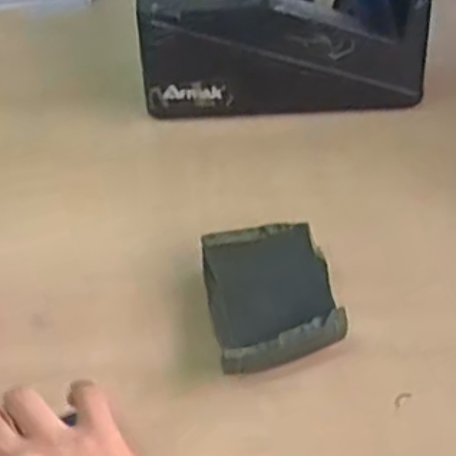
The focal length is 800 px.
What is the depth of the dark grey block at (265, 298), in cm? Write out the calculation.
Edge pixels: (255, 226), (288, 362)
Real size ~ 8.0 cm
Apparent size = sqrt((288 - 255)**2 + (362 - 226)**2) = 140 px
Distance from the camera = focal length * real size / apparent size = 800 * 8.0 / 140 = 45.7 cm
